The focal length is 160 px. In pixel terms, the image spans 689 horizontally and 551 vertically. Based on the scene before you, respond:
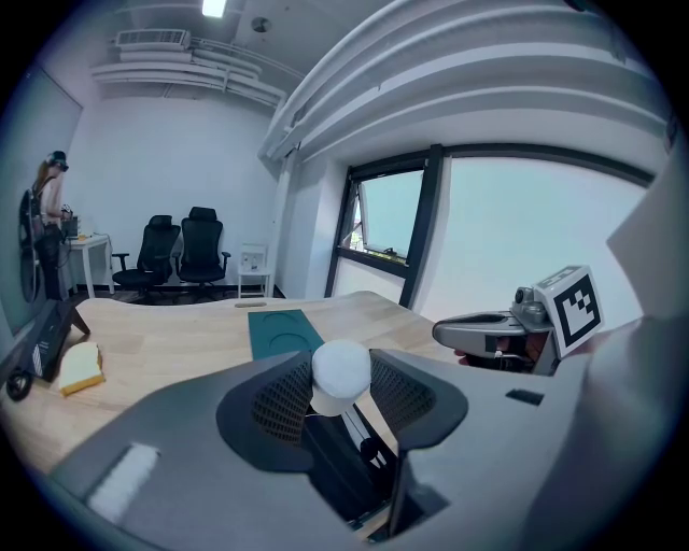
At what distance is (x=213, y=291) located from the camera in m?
1.941

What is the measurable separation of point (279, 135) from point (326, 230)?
1.201m

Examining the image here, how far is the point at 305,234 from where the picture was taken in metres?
1.728

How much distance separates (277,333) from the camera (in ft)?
1.108

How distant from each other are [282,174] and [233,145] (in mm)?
866

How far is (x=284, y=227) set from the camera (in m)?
2.224

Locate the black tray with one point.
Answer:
[348,463]

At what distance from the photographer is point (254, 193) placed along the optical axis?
6.554 feet

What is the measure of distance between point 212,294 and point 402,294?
7.618ft

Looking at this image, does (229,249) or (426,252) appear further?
(229,249)

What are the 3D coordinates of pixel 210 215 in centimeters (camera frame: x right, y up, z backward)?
(-166.1, 71.9, -164.6)

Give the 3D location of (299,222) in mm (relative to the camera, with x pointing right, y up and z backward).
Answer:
(-513, 605, -1854)

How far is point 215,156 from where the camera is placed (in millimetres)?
1506

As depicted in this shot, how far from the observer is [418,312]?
111.2 cm

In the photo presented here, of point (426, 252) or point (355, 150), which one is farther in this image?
point (355, 150)

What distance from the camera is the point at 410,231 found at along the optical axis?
4.271 ft

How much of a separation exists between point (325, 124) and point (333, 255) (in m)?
1.355

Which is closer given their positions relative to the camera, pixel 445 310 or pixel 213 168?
pixel 445 310
